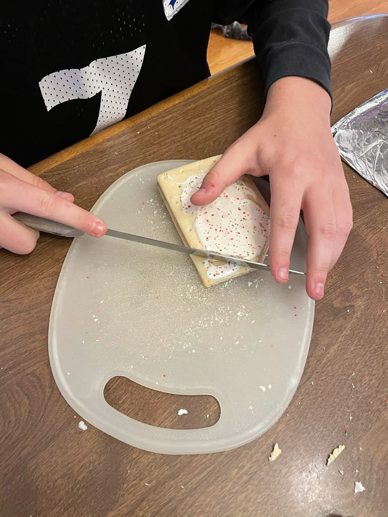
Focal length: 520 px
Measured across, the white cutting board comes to 232mm.
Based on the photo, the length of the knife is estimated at 258mm.
